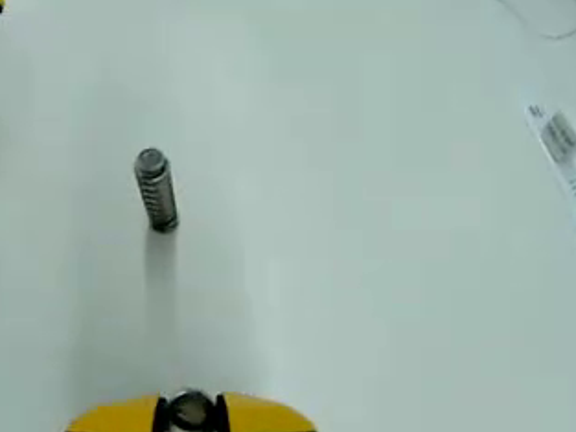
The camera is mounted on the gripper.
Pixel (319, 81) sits 27.3 cm from the camera.
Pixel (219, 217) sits 20.7 cm from the camera.
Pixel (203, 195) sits 21.2 cm from the camera.
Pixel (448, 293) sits 21.2 cm from the camera.
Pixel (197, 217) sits 20.4 cm from the camera.
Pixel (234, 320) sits 18.3 cm from the camera.
